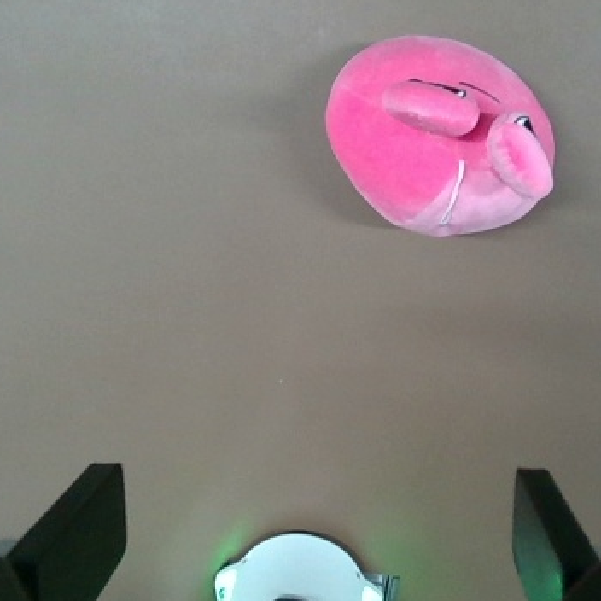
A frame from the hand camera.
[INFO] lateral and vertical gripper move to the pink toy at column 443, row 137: right by 6.6 centimeters; up by 12.1 centimeters
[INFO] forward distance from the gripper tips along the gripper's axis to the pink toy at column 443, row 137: 30.4 centimeters
